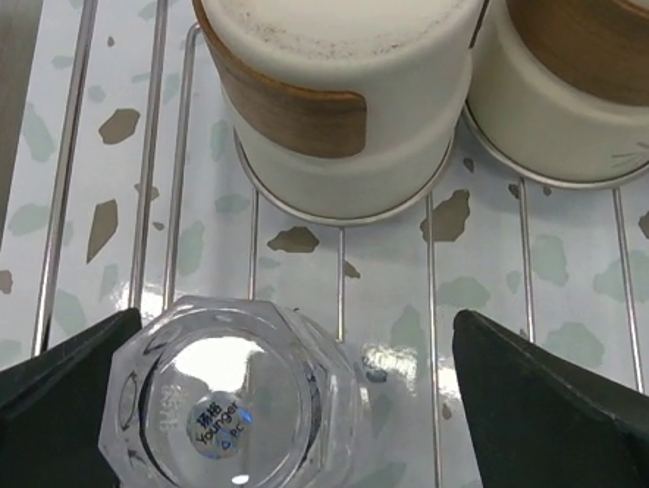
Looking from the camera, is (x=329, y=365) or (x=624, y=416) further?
(x=329, y=365)

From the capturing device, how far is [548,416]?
0.09 m

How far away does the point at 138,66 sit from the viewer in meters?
0.25

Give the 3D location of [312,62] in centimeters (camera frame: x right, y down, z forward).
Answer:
(-0.3, -3.6, 11.5)

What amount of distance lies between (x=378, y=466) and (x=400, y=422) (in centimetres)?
1.7

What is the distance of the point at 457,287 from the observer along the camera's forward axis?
0.21 m

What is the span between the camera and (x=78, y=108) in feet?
0.50

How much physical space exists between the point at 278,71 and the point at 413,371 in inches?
5.01

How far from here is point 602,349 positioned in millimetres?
205

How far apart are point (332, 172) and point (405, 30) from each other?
1.91 inches

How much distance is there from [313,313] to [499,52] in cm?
10.8

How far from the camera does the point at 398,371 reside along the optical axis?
20.8 centimetres

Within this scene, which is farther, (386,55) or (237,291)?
(237,291)

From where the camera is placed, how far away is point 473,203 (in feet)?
0.73

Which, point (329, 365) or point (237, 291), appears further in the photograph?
point (237, 291)

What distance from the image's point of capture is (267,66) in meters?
0.12

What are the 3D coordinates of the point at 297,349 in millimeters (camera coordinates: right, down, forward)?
(-6, 22, 119)
